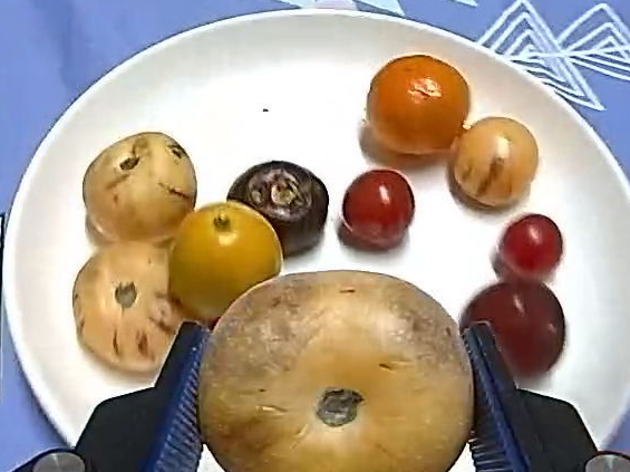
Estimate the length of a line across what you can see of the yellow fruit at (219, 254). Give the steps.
Actual size ≈ 3.9 cm
Edges: (170, 293), (265, 220)
Size in the image = sqrt((265 - 170)^2 + (293 - 220)^2) = 120 px
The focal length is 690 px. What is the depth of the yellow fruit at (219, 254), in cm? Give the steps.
Depth = focal length * actual size / size in the image = 690 * 3.9 / 120 = 22.4 cm
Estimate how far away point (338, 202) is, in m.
0.302
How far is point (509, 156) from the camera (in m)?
0.290
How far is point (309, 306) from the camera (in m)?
0.102
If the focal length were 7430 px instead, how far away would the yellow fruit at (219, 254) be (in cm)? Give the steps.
Depth = focal length * actual size / size in the image = 7430 * 3.9 / 120 = 241.5 cm
